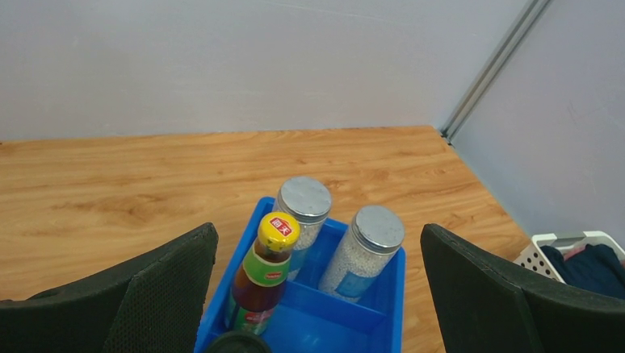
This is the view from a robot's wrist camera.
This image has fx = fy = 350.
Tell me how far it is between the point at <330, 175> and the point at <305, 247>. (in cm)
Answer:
Around 26.0 centimeters.
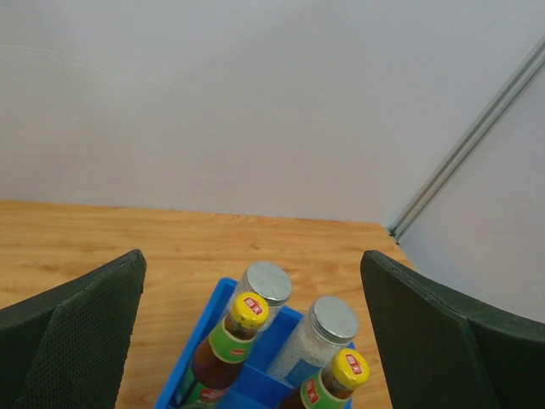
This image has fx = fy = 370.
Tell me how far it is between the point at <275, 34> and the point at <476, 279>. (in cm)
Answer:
Around 66.4 centimeters.
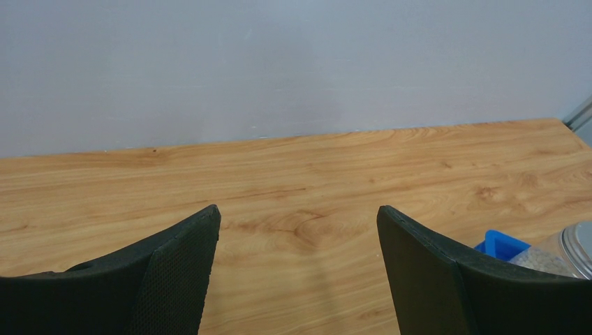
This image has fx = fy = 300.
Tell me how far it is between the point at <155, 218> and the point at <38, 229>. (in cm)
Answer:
Around 10.6 centimeters.
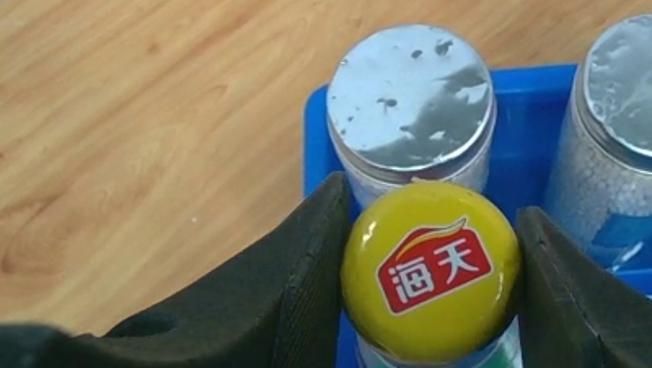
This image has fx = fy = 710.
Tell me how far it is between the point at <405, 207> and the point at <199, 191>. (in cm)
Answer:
Around 30.0 centimeters.
